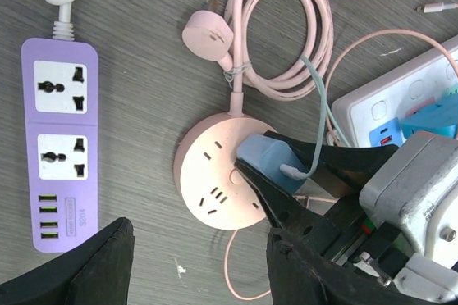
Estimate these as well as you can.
[request] Suppose a toss meant for the pink socket at pixel (212, 174) hit the purple power strip at pixel (59, 141) instead. Did it go wide to the right or left of the target, as seen by the camera?
1: left 2: right
[reply] 1
[request] With zero at the image's left edge, would a horizontal ruler reading at the pink socket at pixel (212, 174) exceed one at the purple power strip at pixel (59, 141)?
1: yes 2: no
[reply] 1
